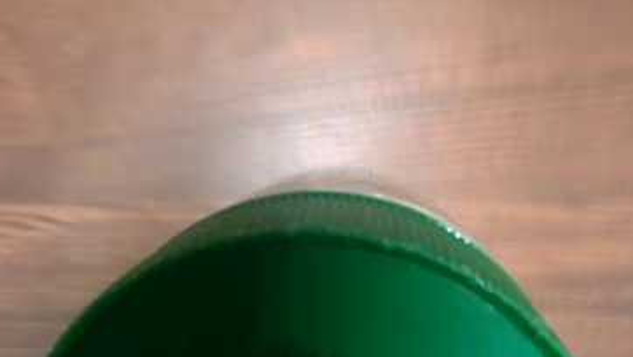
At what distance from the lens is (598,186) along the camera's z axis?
17.93 inches

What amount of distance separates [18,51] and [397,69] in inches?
10.63

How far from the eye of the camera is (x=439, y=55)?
0.44 meters

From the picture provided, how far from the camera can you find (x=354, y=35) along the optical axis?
1.415 feet

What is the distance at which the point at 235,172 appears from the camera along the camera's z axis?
0.41 meters

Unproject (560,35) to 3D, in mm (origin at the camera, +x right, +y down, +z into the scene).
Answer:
(195, -114, 460)

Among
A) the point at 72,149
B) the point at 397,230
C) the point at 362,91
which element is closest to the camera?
the point at 397,230

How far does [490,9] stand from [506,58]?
0.04m

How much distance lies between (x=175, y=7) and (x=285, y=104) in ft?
0.34

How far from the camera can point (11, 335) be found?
1.223 feet

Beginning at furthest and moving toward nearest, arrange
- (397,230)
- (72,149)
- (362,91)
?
(362,91), (72,149), (397,230)

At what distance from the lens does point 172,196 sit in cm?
39.9

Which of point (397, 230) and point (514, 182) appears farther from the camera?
point (514, 182)

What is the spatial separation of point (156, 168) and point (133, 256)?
2.47 inches

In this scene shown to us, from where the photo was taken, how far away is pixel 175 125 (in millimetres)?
403

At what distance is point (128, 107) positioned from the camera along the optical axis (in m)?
0.40

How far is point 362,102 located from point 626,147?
0.729 ft

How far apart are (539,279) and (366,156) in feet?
0.55

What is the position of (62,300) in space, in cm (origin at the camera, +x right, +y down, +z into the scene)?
(-17.3, 8.3, 38.0)

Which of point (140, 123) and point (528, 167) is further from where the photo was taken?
point (528, 167)

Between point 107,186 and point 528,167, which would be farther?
point 528,167

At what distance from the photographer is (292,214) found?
0.217 feet

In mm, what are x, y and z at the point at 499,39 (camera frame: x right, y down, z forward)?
(143, -109, 451)
